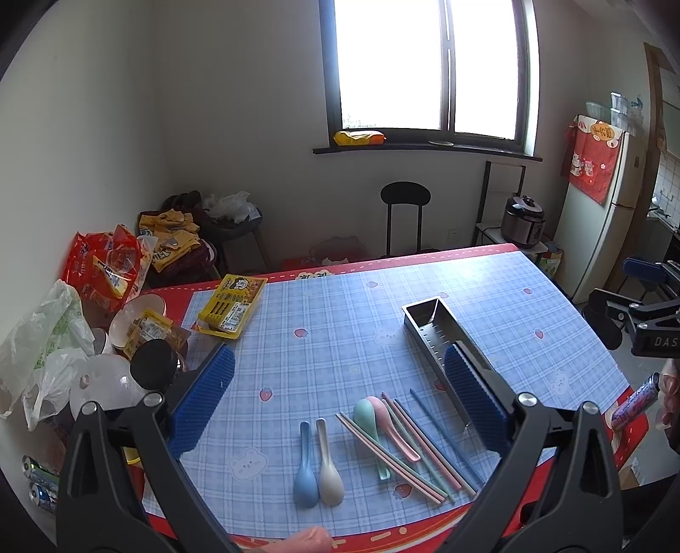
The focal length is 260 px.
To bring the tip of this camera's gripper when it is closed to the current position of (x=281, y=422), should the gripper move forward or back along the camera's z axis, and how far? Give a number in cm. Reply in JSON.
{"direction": "forward", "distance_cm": 25.8}

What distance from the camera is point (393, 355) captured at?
49.3cm

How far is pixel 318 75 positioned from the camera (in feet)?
3.237

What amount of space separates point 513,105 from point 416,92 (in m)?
0.790

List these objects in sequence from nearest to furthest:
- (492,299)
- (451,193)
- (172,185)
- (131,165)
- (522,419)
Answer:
(522,419) → (492,299) → (131,165) → (172,185) → (451,193)

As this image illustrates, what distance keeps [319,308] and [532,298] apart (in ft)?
1.886

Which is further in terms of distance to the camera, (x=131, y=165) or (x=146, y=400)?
(x=131, y=165)

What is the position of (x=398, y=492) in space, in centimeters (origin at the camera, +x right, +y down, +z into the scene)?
(8.6, 32.5, 28.0)

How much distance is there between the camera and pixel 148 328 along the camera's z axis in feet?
1.424

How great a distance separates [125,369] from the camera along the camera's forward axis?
0.361m

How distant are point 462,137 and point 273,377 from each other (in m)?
1.641

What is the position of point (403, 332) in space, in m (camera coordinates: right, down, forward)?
(0.135, 0.126, 0.540)

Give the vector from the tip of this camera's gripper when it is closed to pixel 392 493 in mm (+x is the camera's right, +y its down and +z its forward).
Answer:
(78, 292, 149)

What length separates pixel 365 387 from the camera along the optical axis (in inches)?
17.38

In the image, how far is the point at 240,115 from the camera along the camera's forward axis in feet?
3.387

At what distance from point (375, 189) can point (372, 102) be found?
499mm

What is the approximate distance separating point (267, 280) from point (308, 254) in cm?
84.9

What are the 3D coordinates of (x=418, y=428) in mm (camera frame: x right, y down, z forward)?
(128, 254, 362)

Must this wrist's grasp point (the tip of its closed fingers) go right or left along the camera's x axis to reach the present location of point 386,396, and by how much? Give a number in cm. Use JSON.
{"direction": "right", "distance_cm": 8.1}

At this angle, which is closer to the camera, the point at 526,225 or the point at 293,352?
the point at 293,352

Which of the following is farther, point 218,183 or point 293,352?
point 218,183

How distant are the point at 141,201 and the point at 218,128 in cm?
51.5

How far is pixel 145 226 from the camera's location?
0.830m

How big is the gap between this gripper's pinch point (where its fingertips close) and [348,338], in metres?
0.416

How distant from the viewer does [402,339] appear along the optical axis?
0.524m

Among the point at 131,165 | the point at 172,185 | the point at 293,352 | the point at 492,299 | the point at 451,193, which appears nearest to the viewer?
the point at 293,352

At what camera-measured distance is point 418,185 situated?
118.0 cm
